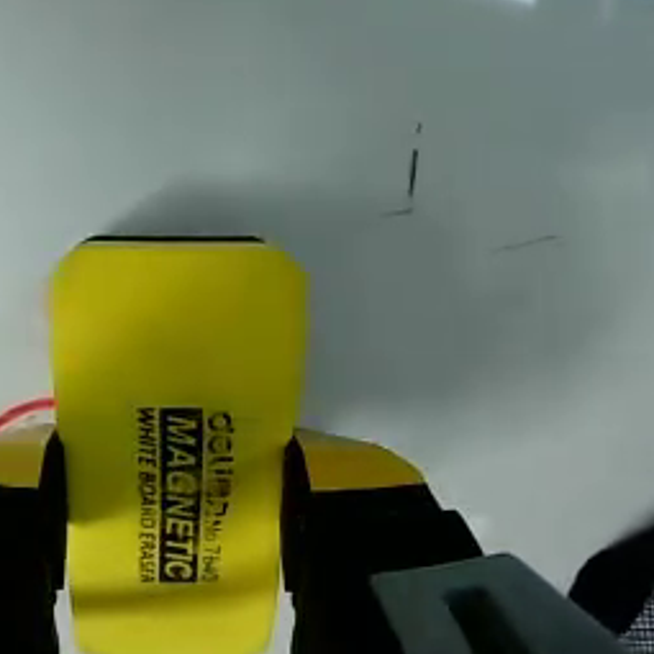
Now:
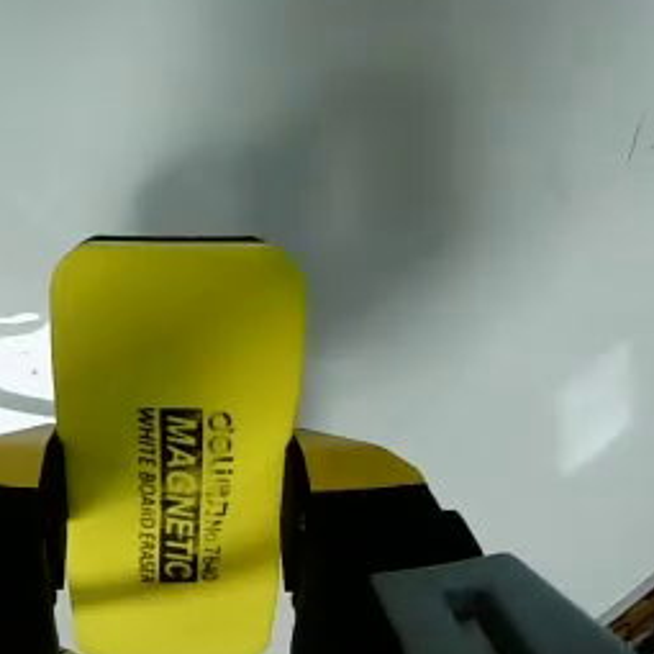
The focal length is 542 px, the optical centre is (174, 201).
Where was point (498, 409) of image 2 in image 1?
out of view
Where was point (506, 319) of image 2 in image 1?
out of view
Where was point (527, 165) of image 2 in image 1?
out of view
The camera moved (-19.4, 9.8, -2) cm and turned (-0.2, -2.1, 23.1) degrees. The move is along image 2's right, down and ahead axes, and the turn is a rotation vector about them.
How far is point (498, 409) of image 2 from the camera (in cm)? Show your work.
Same point in image 1: out of view, so can't triangulate
Depth ~ 15.7 cm
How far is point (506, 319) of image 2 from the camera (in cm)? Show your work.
Same point in image 1: out of view, so can't triangulate
Depth ~ 15.7 cm
